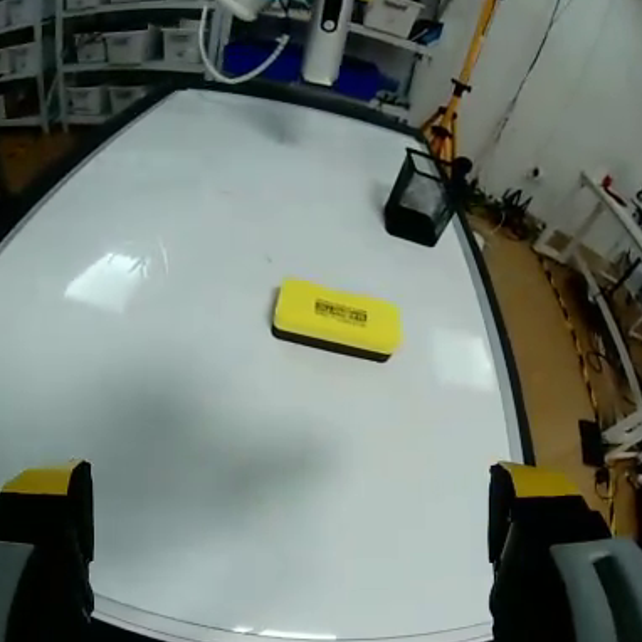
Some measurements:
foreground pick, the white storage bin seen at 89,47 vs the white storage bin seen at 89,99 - the white storage bin seen at 89,47
